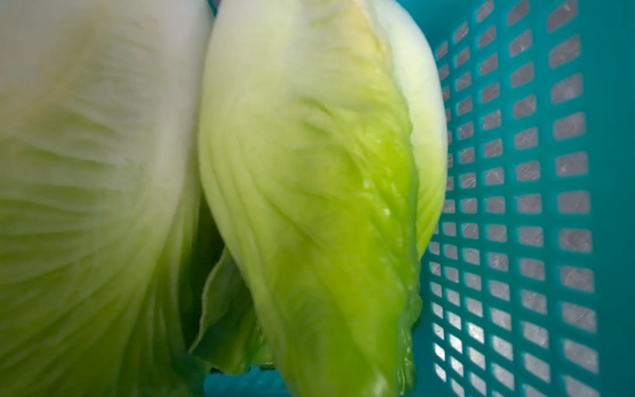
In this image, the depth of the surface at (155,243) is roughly 85 millimeters.
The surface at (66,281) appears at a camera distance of 72 millimeters.
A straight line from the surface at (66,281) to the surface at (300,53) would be 85 millimeters long.
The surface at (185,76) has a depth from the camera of 87 millimeters.
